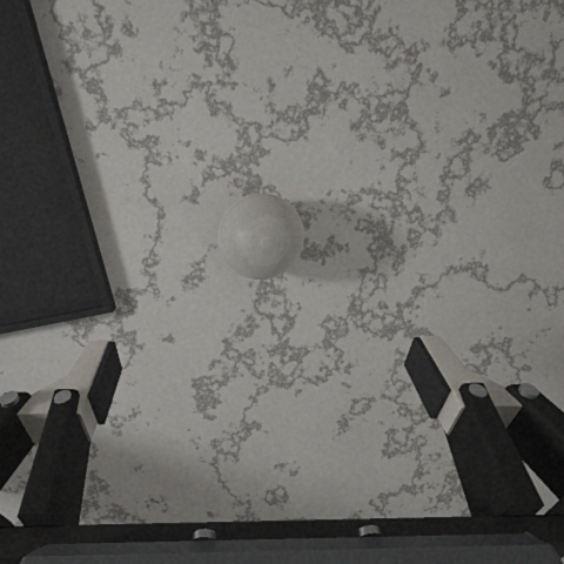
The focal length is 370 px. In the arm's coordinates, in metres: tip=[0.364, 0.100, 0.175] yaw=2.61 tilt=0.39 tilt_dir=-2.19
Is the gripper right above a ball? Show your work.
Ball: at (261, 236)
Where the gripper would land: (242, 272)
Gap right in the image ≈ 0.009 m
Gap up in the image ≈ 0.033 m
Image right, in the arm's axes = (cos(yaw), sin(yaw)) = (cos(2.61), sin(2.61)) = (-0.862, 0.507)
Image up, in the arm's axes = (-sin(yaw), cos(yaw)) = (-0.507, -0.862)
Move = gap right × image right + gap up × image up = 0.009 × (-0.862, 0.507) + 0.033 × (-0.507, -0.862) = (-0.024, -0.024) m
Goal = tip + move = (0.364, 0.100) + (-0.024, -0.024) = (0.340, 0.076) m
Distance to move = √((-0.024)² + (-0.024)²) = 0.034 m
Lined up (within 0.02 m)? 0.034 ≥ 0.02, so no
